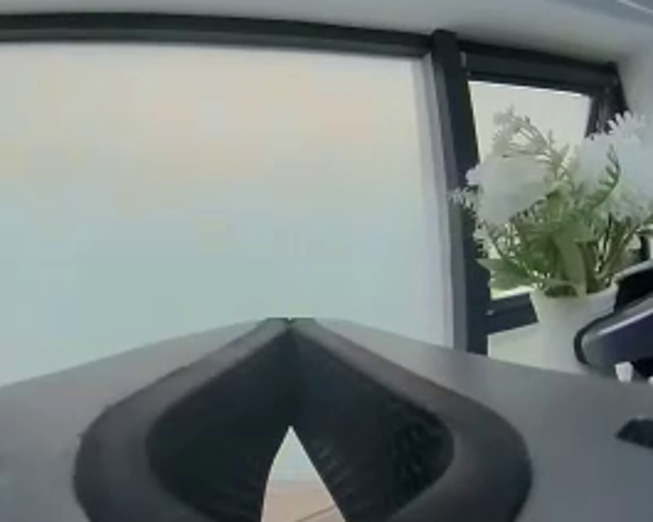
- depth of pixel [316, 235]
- Approx. 1.017 m.
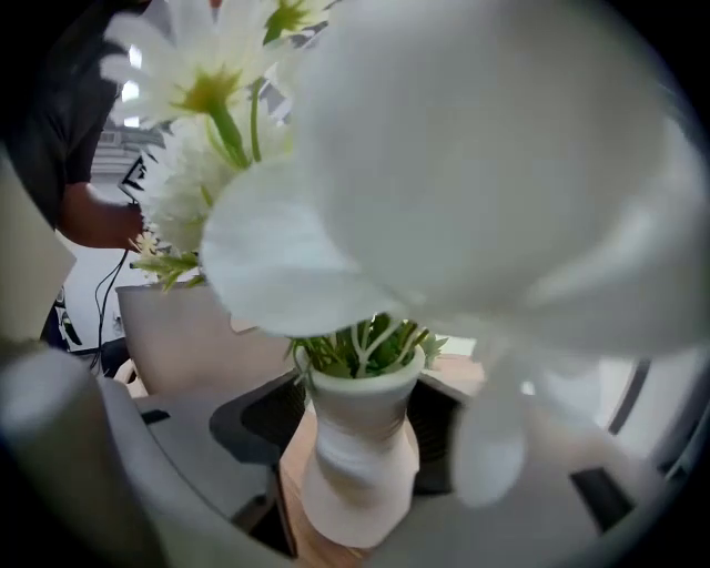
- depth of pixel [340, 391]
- Approx. 0.069 m.
